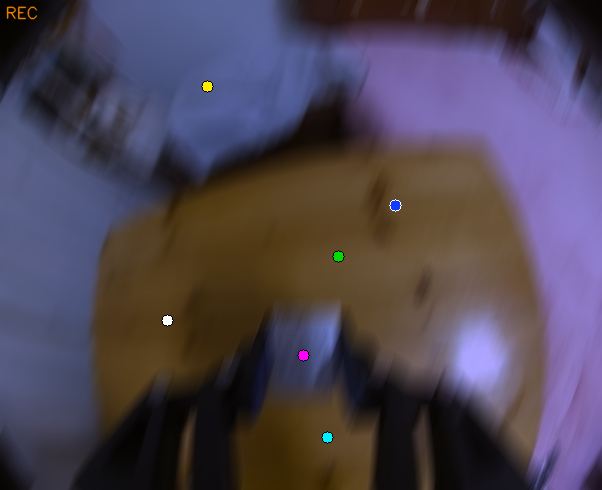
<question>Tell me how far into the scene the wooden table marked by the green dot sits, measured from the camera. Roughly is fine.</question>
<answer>Roughly 8 inches</answer>
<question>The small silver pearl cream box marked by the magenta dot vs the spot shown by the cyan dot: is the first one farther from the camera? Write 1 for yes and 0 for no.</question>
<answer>0</answer>
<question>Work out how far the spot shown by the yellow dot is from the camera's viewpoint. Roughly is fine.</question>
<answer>Roughly 19 inches</answer>
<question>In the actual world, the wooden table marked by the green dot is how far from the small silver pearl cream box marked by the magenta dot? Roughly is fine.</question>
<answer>Roughly 5 inches</answer>
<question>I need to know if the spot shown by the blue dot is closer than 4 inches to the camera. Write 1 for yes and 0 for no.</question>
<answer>0</answer>
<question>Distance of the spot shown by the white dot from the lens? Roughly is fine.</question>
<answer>Roughly 9 inches</answer>
